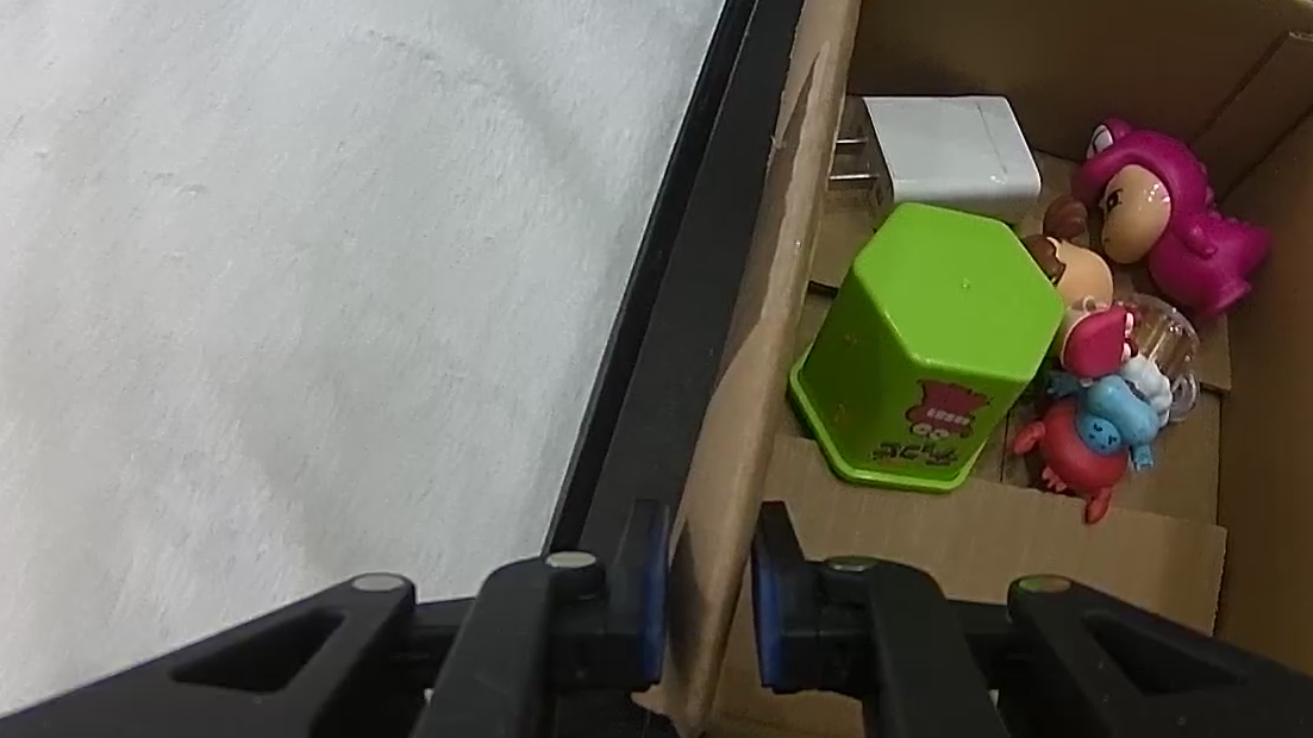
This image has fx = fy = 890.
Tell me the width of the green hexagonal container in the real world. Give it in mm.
44 millimetres

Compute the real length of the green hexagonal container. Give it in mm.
69 millimetres

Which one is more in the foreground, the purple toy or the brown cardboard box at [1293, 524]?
the brown cardboard box

